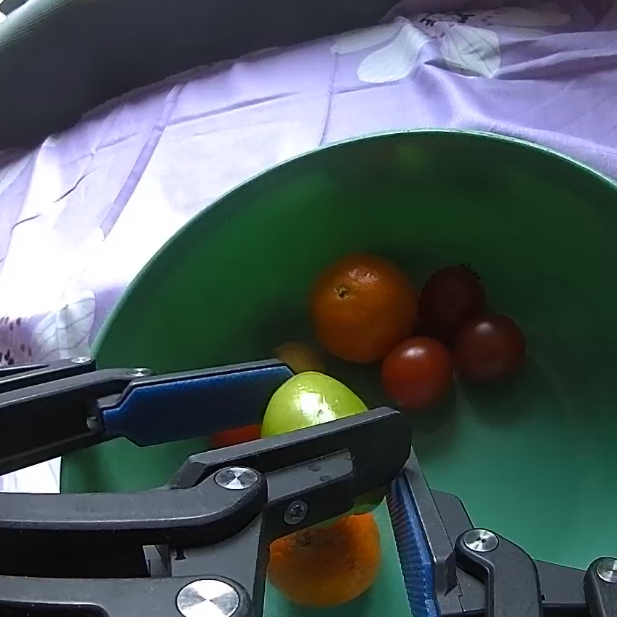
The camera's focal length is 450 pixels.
Would moving the green apple at (309, 399) a bit to the right, as the camera sees it, bring it sideways closer to the red tomato at (418, 369)?
Options: yes | no
=> yes
Which way, right or left in the image, would the green apple at (309, 399) be shoved if the red tomato at (418, 369) were pushed straight into it?
Options: left | right
=> left
If the items were listed from top to bottom as they appear in the image, would the small orange at (361, 300) come after the green apple at (309, 399)?
Options: yes | no
=> no
